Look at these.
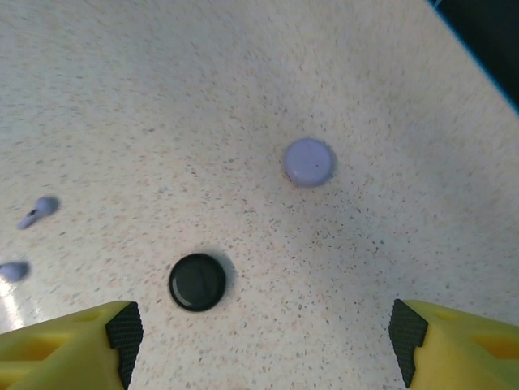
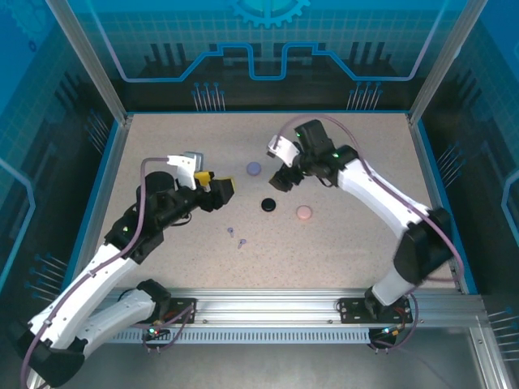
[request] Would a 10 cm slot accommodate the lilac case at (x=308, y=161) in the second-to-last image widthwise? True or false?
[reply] true
